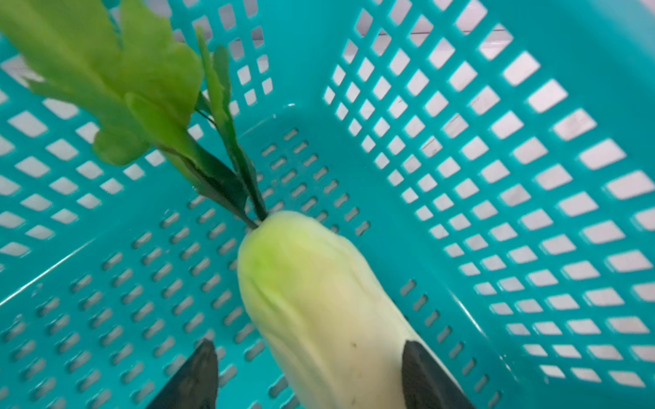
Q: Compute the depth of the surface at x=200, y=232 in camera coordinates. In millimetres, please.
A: 144 mm
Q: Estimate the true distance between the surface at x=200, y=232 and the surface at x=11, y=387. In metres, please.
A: 0.095 m
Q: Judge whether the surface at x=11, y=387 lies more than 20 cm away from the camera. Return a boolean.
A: false
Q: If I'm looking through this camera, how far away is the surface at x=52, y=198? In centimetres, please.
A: 11.0 cm
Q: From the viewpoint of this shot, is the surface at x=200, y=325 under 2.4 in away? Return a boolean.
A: false
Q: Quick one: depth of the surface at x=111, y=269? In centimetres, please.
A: 13.4 cm
